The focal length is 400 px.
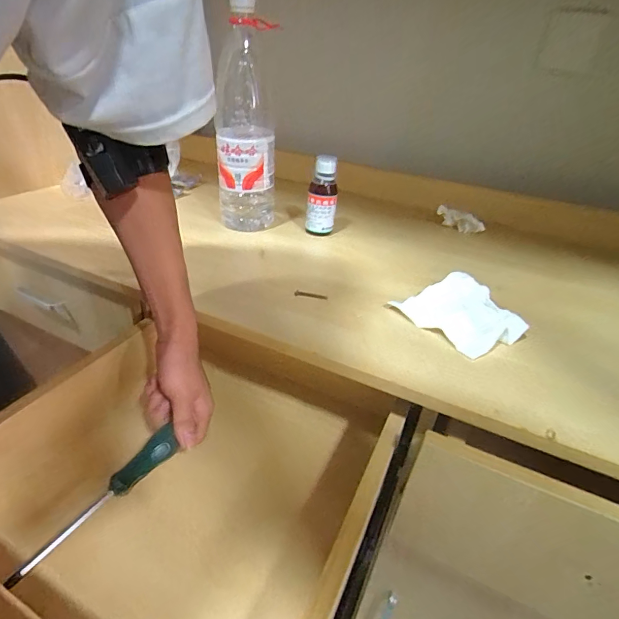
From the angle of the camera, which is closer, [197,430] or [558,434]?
[558,434]

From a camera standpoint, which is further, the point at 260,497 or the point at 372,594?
the point at 372,594

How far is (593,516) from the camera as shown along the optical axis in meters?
0.311

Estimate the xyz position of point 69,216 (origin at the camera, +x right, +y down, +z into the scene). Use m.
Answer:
(-0.426, -0.166, 0.700)

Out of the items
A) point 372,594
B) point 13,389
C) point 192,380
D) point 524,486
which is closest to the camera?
point 524,486

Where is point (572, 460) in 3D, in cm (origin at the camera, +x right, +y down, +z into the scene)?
(21.3, 12.3, 33.7)

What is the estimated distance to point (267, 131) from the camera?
604 mm

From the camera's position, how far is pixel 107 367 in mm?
476

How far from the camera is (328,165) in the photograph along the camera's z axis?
63.0 cm

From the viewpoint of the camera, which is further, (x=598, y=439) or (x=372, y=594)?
(x=372, y=594)

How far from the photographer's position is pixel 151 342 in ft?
1.742

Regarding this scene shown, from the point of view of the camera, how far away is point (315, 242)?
664mm

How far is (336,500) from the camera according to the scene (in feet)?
1.359

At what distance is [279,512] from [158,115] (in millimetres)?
382

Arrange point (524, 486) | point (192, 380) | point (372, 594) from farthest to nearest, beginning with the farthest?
point (372, 594)
point (192, 380)
point (524, 486)

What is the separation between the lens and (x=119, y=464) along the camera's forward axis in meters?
0.444

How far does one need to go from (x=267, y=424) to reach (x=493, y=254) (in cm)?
48.7

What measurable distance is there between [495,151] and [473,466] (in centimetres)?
69.0

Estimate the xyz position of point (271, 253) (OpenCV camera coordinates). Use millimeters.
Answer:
(-58, -84, 604)

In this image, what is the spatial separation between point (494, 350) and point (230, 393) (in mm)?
328

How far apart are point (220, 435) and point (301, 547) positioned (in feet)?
0.553

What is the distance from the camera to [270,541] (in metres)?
0.383

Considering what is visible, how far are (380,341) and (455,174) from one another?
682 mm
